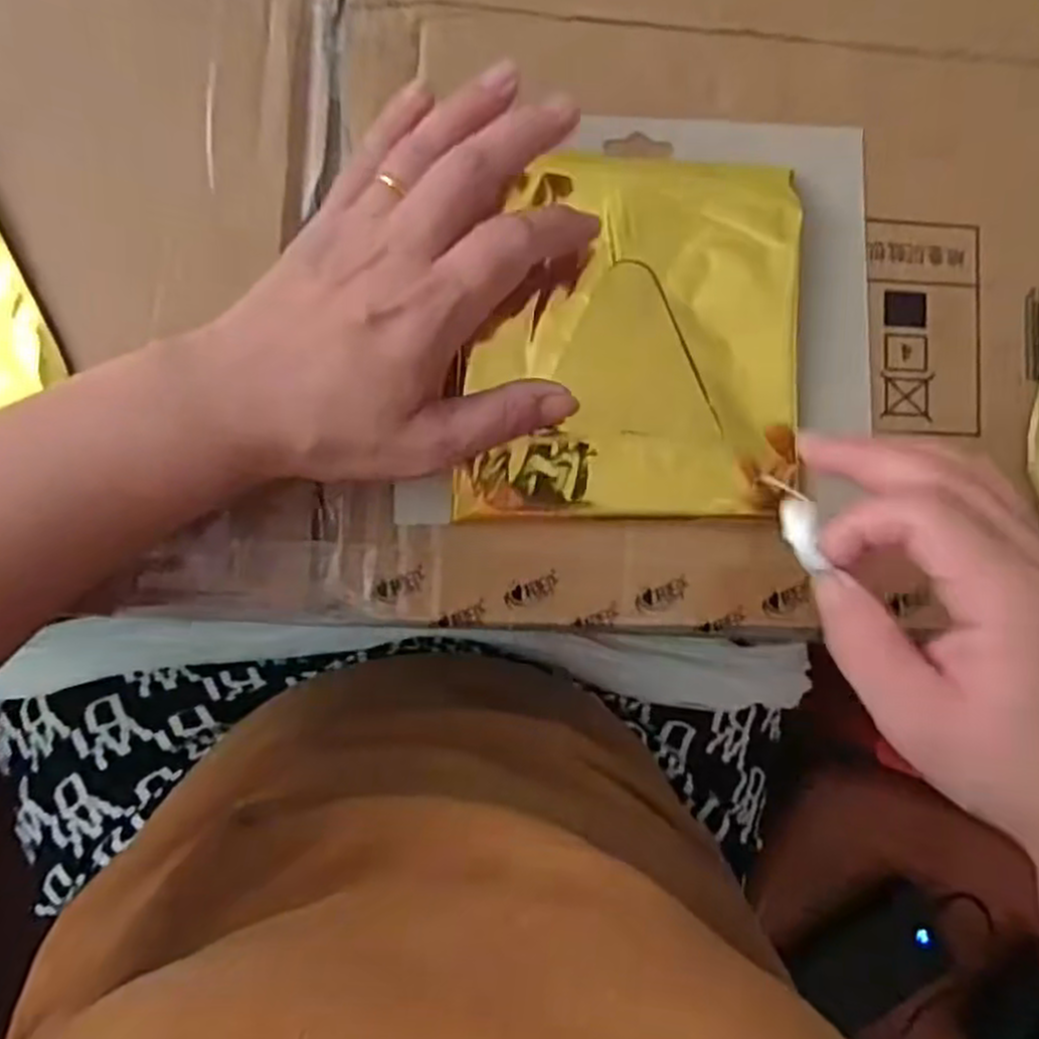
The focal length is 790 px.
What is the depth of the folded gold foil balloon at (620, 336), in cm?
31.0
